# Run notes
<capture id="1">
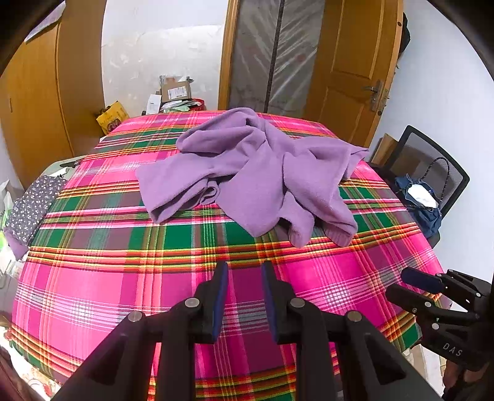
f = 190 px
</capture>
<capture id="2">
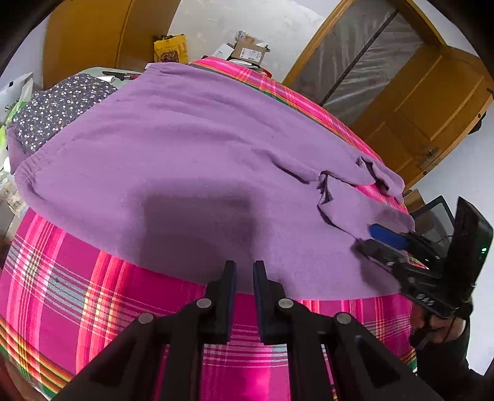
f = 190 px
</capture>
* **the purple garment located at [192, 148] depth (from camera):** 17.1cm
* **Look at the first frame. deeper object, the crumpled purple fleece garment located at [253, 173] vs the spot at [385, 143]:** the spot at [385, 143]
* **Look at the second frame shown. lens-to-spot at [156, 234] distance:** 12.3cm
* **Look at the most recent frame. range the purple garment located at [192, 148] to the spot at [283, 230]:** 11.8cm
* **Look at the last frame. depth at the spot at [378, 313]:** 18.0cm
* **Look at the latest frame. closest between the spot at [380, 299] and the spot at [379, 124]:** the spot at [380, 299]
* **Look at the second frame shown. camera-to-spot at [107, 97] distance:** 16.2cm
